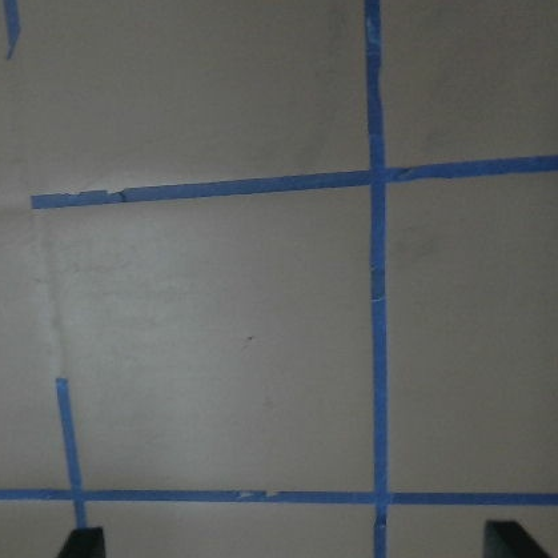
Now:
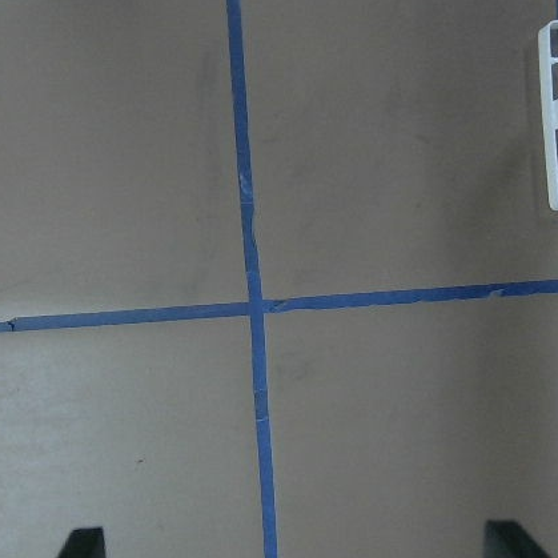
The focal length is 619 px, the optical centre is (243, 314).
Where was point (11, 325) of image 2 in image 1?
[122, 196]
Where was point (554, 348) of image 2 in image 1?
out of view
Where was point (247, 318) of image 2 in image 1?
[367, 189]
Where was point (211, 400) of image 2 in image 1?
[325, 277]
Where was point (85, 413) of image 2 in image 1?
[196, 287]
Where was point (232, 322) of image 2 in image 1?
[351, 193]
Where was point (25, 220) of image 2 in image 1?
[134, 83]
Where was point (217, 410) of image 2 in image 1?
[331, 288]
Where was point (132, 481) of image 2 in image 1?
[242, 357]
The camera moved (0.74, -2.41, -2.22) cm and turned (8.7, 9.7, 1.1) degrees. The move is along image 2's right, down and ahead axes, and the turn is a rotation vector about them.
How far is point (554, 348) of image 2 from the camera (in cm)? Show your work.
Match in image 1: out of view, so can't triangulate
Depth ≈ 46.3 cm
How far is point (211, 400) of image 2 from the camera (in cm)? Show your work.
Match in image 1: (325, 277)
Lens distortion: small
Corrected for the turn = (325, 277) rotated by (-8.7, -9.7, -1.1) degrees = (220, 371)
Disparity in y = 371 − 400 = -29 px
Pixels from centre = 371 − 314 = 57 px
Depth = (focal length × move down − pixels from centre × move ahead) ÷ disparity = (619 × (-2.41) − 57 × (-2.22)) ÷ (-29) = (-1491.79 − (-126.54)) ÷ (-29) = -1365.25 ÷ (-29) = 47.1 cm
